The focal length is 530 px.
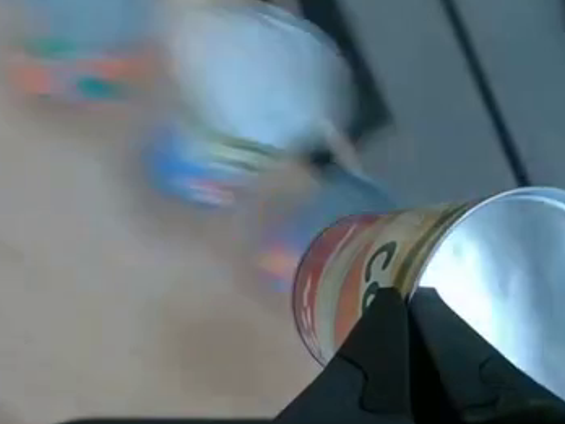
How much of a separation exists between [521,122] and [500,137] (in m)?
0.08

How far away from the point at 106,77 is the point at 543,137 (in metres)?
1.72

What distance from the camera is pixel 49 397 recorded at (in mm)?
250

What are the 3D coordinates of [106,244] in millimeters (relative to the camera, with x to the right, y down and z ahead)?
(-89, 17, 281)

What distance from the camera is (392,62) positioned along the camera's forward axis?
5.155 ft

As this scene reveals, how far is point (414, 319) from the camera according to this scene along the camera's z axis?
0.09 meters

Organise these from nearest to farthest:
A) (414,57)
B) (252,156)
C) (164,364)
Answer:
(164,364) → (252,156) → (414,57)

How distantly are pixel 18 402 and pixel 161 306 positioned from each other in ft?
0.25

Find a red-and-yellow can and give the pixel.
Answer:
[530, 301]

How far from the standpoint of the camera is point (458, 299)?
4.85 inches

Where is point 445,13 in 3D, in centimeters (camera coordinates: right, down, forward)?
(55.0, -66.6, 173.5)

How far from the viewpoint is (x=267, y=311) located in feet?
1.01

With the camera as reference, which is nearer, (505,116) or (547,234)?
(547,234)

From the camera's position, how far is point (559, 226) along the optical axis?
0.13m

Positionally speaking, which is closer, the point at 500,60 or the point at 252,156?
the point at 252,156

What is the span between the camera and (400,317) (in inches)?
3.41

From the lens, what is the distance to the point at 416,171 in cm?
149.8

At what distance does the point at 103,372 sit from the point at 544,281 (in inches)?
8.34
